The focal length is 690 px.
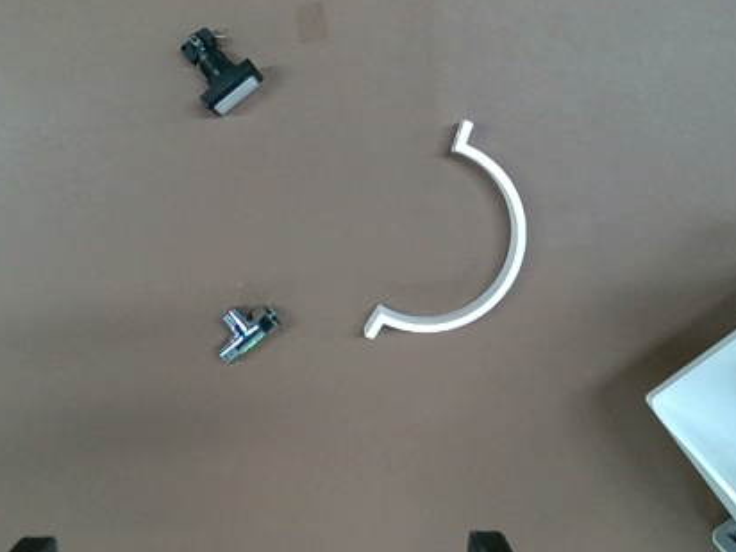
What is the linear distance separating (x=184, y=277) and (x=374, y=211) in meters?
0.172

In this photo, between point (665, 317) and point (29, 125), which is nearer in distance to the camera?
point (29, 125)

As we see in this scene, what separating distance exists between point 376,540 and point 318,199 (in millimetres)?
314

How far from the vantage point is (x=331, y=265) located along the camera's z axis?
1.938ft

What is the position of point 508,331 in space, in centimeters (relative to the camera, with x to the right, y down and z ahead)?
(11.9, 4.8, 60.6)

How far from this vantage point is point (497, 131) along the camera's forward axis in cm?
58.0

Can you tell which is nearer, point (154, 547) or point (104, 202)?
point (104, 202)

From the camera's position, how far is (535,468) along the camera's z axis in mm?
627

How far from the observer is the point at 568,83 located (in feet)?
1.892

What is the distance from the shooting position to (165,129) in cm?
56.8

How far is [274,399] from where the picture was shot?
60.7 cm

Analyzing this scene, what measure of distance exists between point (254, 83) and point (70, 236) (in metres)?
0.206

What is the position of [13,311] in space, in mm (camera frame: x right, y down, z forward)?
(-313, 31, 585)

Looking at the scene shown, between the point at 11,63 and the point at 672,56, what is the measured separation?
1.771 feet

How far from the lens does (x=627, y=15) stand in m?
0.571

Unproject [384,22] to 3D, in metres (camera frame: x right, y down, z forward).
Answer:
(0.013, -0.204, 0.563)

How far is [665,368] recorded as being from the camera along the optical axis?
617 mm

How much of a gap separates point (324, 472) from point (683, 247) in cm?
36.4

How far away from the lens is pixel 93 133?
0.565m

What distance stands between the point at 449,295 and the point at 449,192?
8.8 cm
